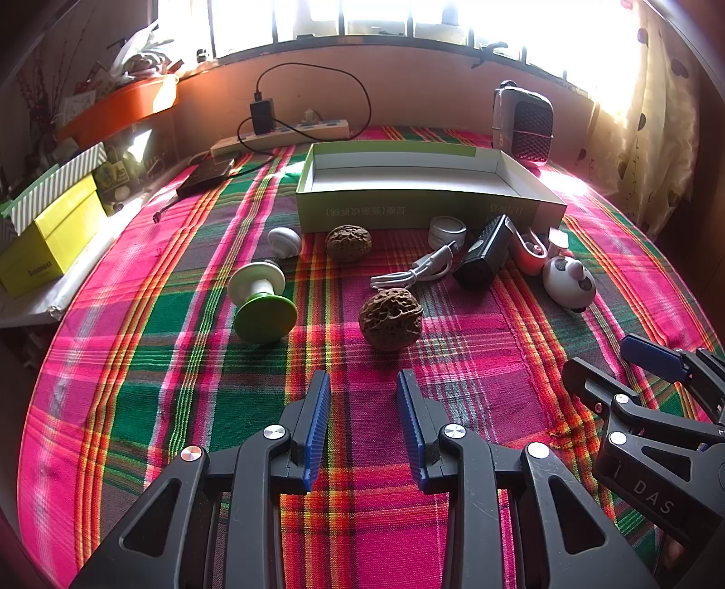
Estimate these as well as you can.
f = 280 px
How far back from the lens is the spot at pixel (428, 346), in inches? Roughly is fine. 6 in
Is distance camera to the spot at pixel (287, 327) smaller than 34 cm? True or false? True
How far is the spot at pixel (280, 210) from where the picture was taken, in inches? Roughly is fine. 10 in
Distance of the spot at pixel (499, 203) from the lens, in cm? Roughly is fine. 20 cm
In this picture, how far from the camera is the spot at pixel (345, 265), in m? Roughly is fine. 0.18 m
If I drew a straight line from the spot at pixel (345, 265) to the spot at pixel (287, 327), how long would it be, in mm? 64 mm
